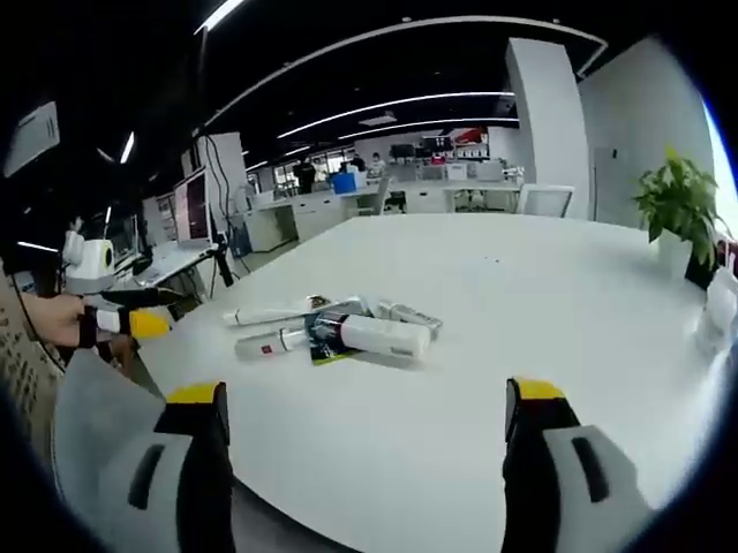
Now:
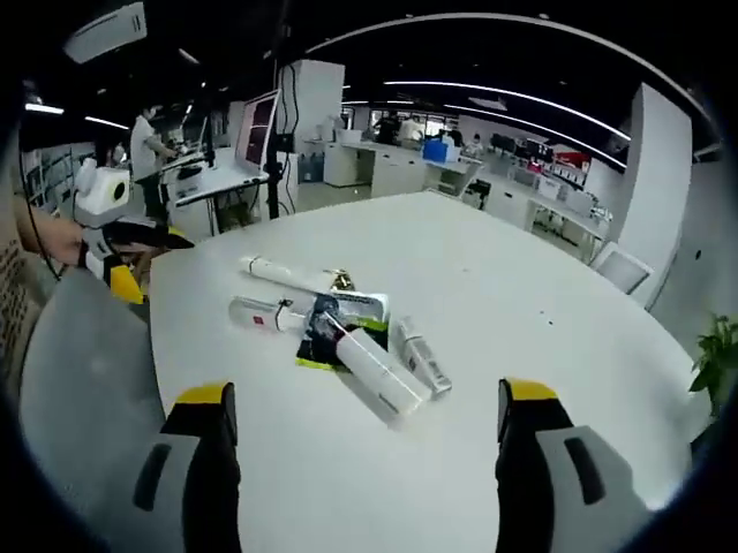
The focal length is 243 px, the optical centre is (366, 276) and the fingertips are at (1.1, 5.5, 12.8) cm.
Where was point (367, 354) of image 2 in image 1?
[367, 330]
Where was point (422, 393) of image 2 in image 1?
[423, 333]
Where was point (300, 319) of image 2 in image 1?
[301, 334]
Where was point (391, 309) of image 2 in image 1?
[367, 301]
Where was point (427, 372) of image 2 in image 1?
[417, 320]
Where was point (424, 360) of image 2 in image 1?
[411, 314]
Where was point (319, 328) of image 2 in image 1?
[320, 334]
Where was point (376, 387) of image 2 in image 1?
[387, 344]
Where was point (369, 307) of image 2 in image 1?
[350, 307]
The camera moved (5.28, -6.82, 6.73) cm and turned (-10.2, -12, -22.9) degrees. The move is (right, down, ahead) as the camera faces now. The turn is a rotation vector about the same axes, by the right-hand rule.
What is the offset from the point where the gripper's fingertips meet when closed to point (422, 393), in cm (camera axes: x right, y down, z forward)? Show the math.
Same point in image 1: (423, 333)
Lens distortion: too large to triangulate
Depth by eye ≈ 22.8 cm
Right of the camera ≈ 5.8 cm
Down from the camera ≈ 12.2 cm
Offset = (right, down, depth) - fingertips = (5.8, 12.2, 22.8) - (1.1, 5.5, 12.8) = (4.7, 6.7, 10.0) cm
Between the fingers? no
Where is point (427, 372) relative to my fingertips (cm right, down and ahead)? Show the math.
Same point in image 1: (417, 320)
Lens distortion: too large to triangulate
Depth by eye ≈ 26.2 cm
Right of the camera ≈ 7.1 cm
Down from the camera ≈ 11.2 cm
Offset = (right, down, depth) - fingertips = (7.1, 11.2, 26.2) - (1.1, 5.5, 12.8) = (6.0, 5.7, 13.4) cm
Between the fingers? no
